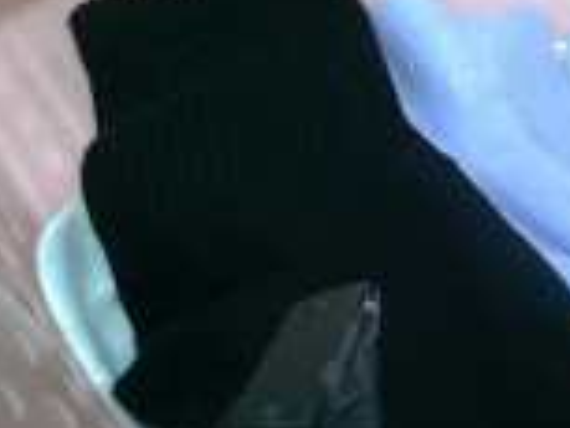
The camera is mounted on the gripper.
does the spot at pixel (x=195, y=310) exceed 36cm in distance from the camera
A) Yes B) No
B
does the spot at pixel (x=478, y=94) exceed 30cm in distance from the camera
A) Yes B) No
B
does the spot at pixel (x=150, y=91) exceed 48cm in distance from the camera
A) Yes B) No
B
